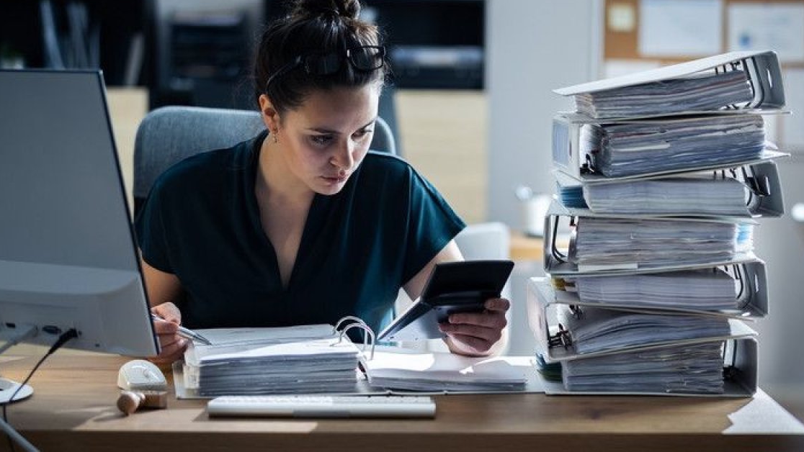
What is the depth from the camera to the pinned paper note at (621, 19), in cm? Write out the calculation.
Edges: (606, 17), (636, 17)
Real size parallel to the image plane ≈ 11.5 cm
Size in the image = 636 - 606 = 30 px
Focal length ≈ 1190 px
Distance = focal length * real size / size in the image = 1190 * 11.5 / 30 = 456.2 cm
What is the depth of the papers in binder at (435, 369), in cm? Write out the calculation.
Edges: (363, 370), (529, 373)
Real size parallel to the image plane ≈ 21.8 cm
Size in the image = sqrt((529 - 363)^2 + (373 - 370)^2) = 166 px
Distance = focal length * real size / size in the image = 1190 * 21.8 / 166 = 156.3 cm
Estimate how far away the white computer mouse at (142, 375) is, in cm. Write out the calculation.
Edges: (116, 382), (167, 382)
Real size parallel to the image plane ≈ 6.5 cm
Size in the image = 167 - 116 = 51 px
Distance = focal length * real size / size in the image = 1190 * 6.5 / 51 = 151.7 cm
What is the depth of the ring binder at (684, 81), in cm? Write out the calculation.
Edges: (555, 91), (783, 80)
Real size parallel to the image plane ≈ 29.7 cm
Size in the image = sqrt((783 - 555)^2 + (91 - 80)^2) = 228 px
Distance = focal length * real size / size in the image = 1190 * 29.7 / 228 = 155.0 cm
